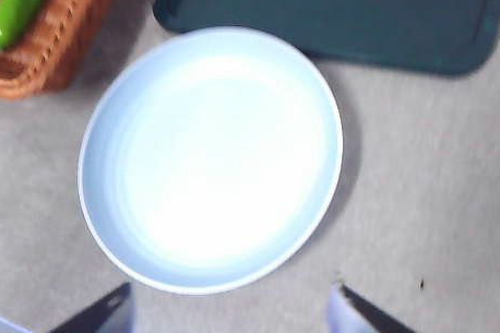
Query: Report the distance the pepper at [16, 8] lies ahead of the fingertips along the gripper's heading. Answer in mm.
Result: 346 mm
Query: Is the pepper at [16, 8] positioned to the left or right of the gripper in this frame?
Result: Left
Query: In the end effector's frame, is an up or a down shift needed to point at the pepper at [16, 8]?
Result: Up
